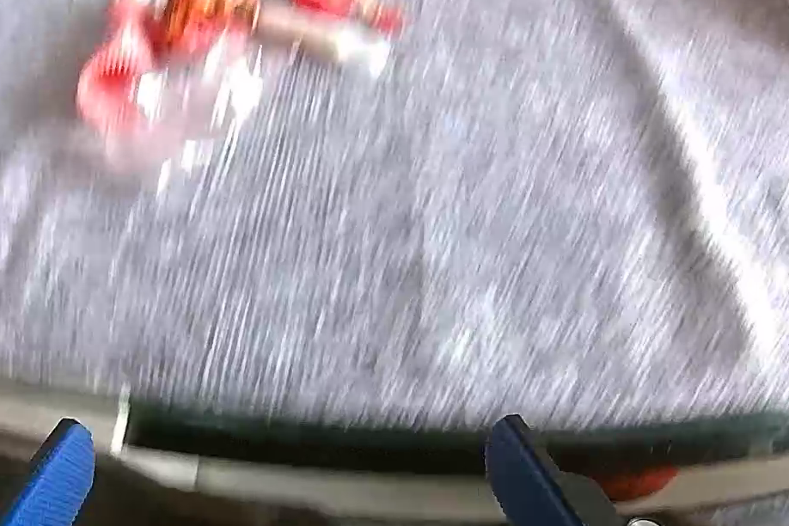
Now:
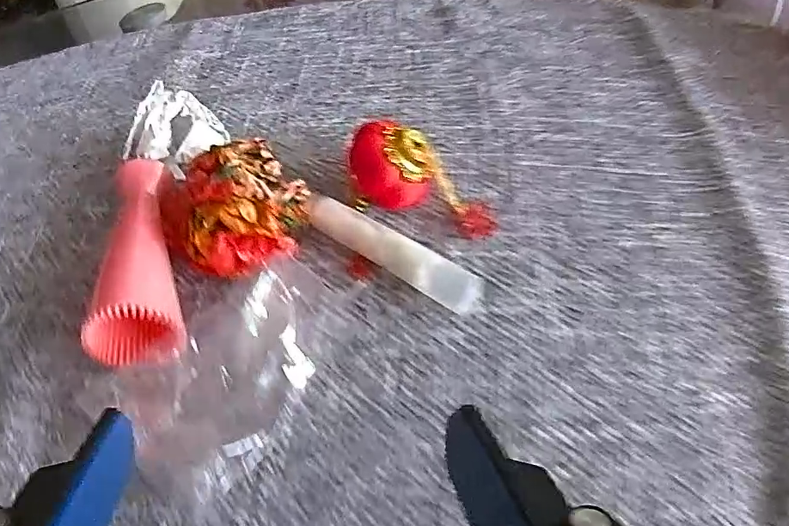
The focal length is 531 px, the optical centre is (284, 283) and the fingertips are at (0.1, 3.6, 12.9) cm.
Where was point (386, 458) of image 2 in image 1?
[311, 157]
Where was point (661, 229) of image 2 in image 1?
[550, 32]
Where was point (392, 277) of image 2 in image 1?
[320, 54]
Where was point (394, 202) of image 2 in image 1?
[325, 5]
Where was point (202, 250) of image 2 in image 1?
[173, 33]
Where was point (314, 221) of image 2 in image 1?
[260, 18]
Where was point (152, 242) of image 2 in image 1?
[135, 34]
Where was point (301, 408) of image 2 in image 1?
[245, 128]
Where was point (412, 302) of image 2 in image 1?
[335, 69]
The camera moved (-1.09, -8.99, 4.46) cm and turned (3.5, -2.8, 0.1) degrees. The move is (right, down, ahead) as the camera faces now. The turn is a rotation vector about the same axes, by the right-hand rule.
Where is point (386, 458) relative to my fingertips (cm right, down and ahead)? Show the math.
Match in image 1: (311, 157)
Lens distortion: small
Without the rotation = (311, 157) rotated by (-3.5, 2.8, -0.1) degrees = (336, 190)
Parallax in y = 190 - 458 = -268 px
Pixels from centre = 190 - 283 = -93 px
Depth = (focal length × move down - pixels from centre × move ahead) / parallax = (531 × (-8.99) - (-93) × 4.46) / (-268) = (-4773.69 - (-414.78)) / (-268) = -4358.91 / (-268) = 16.3 cm
Right of the camera ≈ 3.3 cm
Down from the camera ≈ 5.7 cm
Offset = (right, down, depth) - fingertips = (3.3, 5.7, 16.3) - (0.1, 3.6, 12.9) = (3.2, 2.1, 3.4) cm
Is that point where the fingertips would close? no
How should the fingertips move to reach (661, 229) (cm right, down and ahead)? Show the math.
Match in image 1: (550, 32)
Lens distortion: too large to triangulate
Estimated depth ≈ 17.5 cm
Right of the camera ≈ 15.3 cm
Down from the camera ≈ -2.2 cm
Offset = (right, down, depth) - fingertips = (15.3, -2.2, 17.5) - (0.1, 3.6, 12.9) = (15.2, -5.8, 4.6) cm
Is that point where the fingertips would close? no
